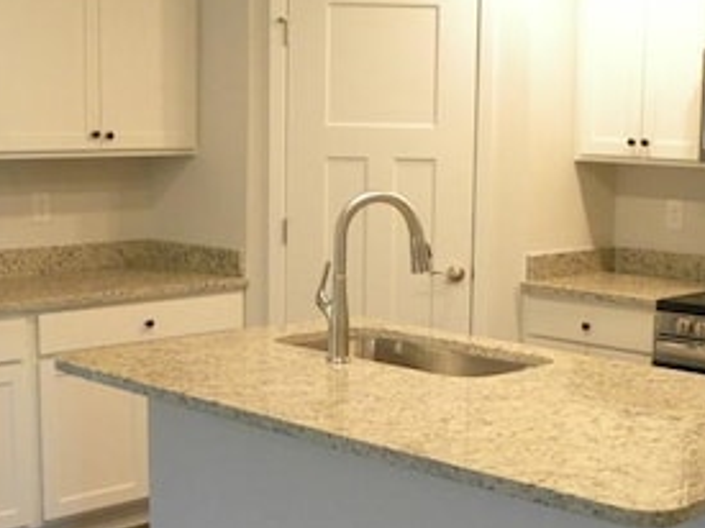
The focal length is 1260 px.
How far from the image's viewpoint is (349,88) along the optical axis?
4728 mm

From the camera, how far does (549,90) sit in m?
4.88

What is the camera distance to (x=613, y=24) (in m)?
4.81

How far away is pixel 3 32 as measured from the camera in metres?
4.43

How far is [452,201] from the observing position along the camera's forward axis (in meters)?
4.74

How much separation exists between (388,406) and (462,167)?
221 cm

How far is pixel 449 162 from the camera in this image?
4.73 meters

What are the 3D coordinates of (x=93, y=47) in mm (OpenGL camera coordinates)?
(-946, 791, -4680)

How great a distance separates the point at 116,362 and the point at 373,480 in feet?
2.40

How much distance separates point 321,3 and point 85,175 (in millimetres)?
1184

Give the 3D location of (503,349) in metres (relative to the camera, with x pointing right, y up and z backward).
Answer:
(0.39, -0.22, -3.25)

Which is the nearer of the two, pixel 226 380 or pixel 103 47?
pixel 226 380

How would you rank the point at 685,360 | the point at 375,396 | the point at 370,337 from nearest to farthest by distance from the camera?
the point at 375,396 → the point at 370,337 → the point at 685,360

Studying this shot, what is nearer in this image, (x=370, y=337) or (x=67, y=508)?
(x=370, y=337)

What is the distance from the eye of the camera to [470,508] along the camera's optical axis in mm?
2581

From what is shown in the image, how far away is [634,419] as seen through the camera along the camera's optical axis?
8.33 ft

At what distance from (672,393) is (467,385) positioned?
0.46m

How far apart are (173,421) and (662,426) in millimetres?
1353

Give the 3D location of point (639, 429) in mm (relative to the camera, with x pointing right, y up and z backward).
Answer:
(565, -325, -2452)

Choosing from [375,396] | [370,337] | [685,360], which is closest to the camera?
[375,396]

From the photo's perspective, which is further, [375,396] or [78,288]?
[78,288]

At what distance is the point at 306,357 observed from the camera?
315cm

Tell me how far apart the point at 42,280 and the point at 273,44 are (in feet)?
4.06
